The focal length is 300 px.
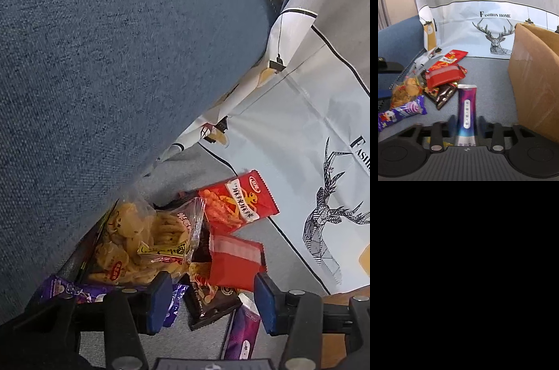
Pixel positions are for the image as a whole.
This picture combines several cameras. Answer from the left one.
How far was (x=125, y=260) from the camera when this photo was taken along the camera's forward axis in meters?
0.19

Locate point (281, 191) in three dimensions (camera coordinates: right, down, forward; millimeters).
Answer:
(144, 8, 424)

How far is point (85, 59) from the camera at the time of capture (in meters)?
0.08

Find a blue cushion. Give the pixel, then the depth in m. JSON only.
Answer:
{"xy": [44, 81], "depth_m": 0.069}

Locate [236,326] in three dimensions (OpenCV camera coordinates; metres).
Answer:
(0.047, 0.133, 0.254)

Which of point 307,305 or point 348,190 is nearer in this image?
point 307,305

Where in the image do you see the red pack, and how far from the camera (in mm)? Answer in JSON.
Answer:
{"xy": [235, 259], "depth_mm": 256}

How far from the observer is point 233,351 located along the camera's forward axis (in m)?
0.24

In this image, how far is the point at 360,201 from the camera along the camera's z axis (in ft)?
1.47

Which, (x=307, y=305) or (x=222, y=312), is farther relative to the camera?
(x=222, y=312)

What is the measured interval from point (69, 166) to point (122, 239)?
0.400 ft

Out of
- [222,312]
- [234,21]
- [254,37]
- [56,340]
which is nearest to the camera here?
[56,340]

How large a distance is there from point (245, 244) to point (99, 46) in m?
0.23

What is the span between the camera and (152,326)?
9.4cm

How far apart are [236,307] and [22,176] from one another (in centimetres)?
24.0

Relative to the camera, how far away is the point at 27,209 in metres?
0.07

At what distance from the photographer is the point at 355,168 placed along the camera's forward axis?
435 millimetres

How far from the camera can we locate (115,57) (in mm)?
94

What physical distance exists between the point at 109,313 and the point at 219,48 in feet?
0.56
